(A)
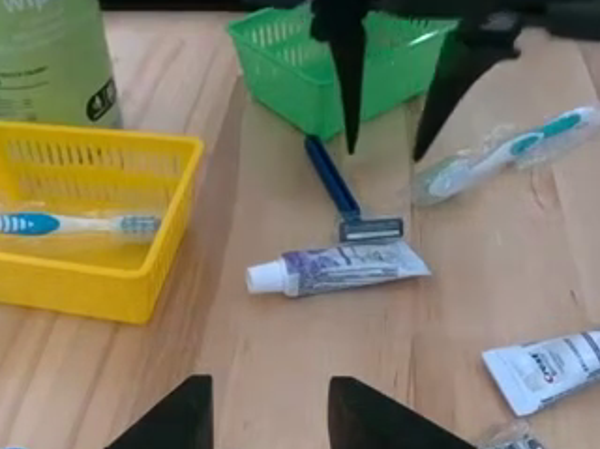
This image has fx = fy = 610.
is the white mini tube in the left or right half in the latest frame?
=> right
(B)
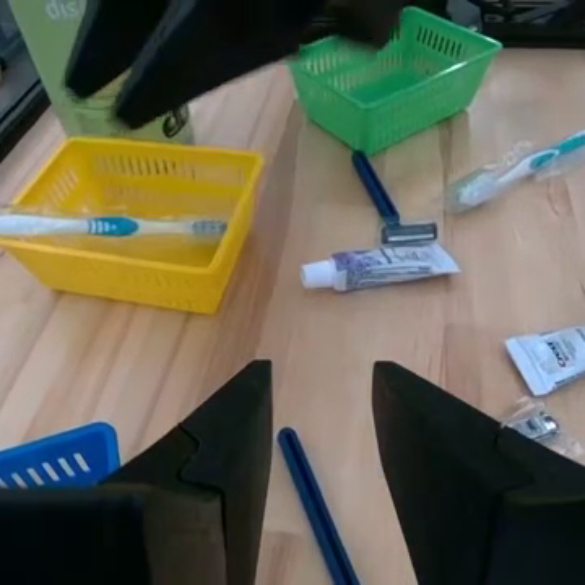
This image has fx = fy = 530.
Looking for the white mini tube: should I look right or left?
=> right
